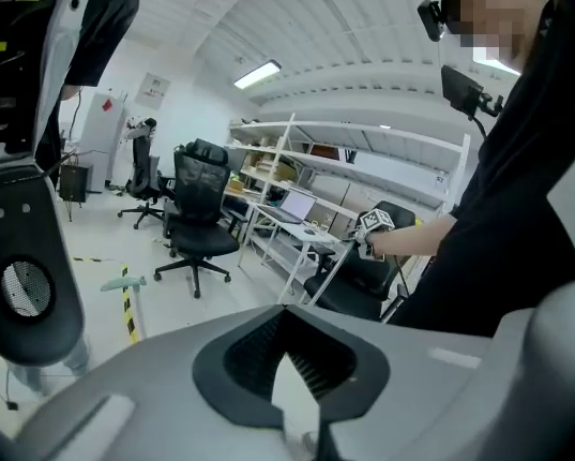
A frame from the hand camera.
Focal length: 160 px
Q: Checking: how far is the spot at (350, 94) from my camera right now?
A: About 6.8 ft.
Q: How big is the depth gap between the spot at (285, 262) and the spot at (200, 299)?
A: About 2.8 ft.
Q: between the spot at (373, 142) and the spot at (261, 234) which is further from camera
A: The spot at (261, 234).
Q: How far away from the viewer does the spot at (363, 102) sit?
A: About 6.4 ft.
